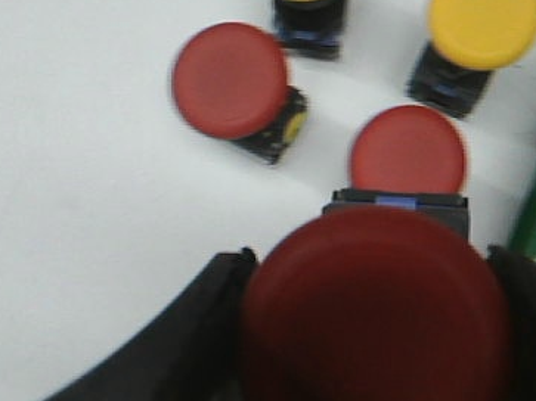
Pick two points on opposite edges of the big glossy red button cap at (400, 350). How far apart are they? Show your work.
Real span ≈ 3.7 cm
Endpoints: (241, 350), (510, 350)
Span in the image = 510 - 241 = 269 px
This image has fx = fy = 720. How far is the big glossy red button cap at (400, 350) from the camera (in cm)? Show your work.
Distance from the camera = focal length × real span / span in the image = 720 × 3.7 / 269 = 9.9 cm
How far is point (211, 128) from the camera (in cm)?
22.9
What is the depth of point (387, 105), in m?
0.31
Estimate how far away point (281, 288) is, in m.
0.10
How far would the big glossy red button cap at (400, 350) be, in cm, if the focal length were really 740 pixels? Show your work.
Distance from the camera = focal length × real span / span in the image = 740 × 3.7 / 269 = 10.2 cm
